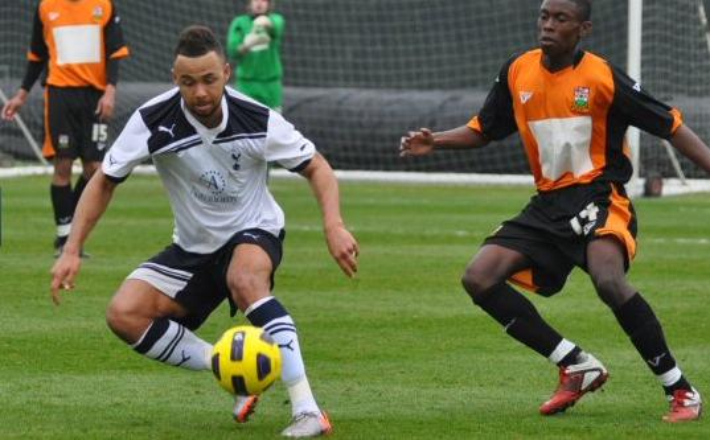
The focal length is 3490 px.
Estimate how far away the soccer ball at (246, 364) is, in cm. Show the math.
Edges: (246, 324), (246, 396)
Physical span ≈ 26.8 cm
Apparent span = 396 − 324 = 72 px
Distance = focal length × physical span ÷ apparent span = 3490 × 26.8 ÷ 72 = 1299.1 cm
